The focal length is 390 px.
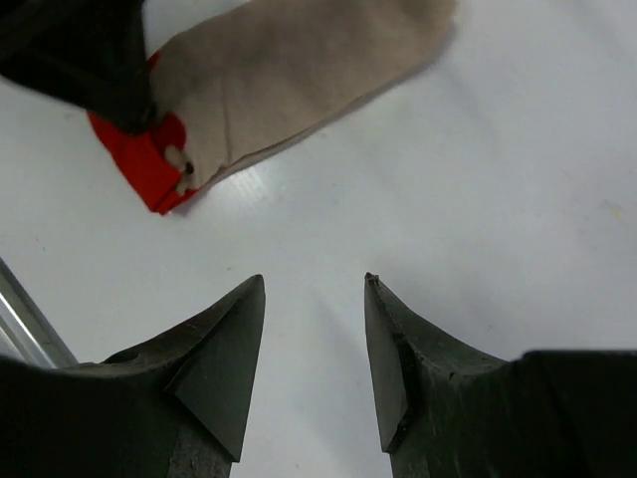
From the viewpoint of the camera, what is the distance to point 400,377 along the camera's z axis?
2.92 inches

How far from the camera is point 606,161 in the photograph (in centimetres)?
20.7

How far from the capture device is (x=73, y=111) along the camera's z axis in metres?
0.25

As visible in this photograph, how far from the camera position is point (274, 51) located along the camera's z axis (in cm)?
22.8

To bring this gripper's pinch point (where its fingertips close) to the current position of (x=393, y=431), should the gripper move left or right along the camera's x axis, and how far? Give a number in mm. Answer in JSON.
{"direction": "right", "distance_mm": 20}

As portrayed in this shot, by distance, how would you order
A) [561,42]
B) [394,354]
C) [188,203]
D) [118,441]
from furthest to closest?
[188,203] > [561,42] > [394,354] > [118,441]

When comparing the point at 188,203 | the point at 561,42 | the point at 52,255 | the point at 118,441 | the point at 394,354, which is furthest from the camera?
the point at 52,255

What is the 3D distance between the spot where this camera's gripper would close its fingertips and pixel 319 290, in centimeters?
9.4

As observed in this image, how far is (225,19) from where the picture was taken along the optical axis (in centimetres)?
22.6

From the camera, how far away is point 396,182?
0.23 m

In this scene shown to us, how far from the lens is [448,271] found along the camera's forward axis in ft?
0.75

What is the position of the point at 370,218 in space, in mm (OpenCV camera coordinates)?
(26, -11, 232)

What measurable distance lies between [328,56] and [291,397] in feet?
0.70

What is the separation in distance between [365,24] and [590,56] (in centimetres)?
12.0

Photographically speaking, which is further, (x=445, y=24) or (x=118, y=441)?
(x=445, y=24)

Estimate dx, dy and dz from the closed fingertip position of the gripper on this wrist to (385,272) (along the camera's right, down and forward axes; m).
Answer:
(0.041, 0.003, 0.085)

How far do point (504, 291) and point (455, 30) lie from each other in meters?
0.15

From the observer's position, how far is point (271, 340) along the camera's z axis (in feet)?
0.83

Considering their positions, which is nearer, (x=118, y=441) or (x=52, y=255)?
(x=118, y=441)

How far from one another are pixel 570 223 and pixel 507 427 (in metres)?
0.21

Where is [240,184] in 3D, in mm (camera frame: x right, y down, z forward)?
(-53, -32, 242)

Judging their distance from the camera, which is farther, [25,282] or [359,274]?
[25,282]

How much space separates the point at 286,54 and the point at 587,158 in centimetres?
17.8

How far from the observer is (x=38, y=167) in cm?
26.3

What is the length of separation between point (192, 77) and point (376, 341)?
0.20 meters

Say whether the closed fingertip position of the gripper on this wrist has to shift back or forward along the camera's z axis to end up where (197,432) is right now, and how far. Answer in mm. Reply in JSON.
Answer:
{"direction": "back", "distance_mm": 72}

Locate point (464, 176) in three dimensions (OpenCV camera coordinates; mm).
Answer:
(78, -34, 220)
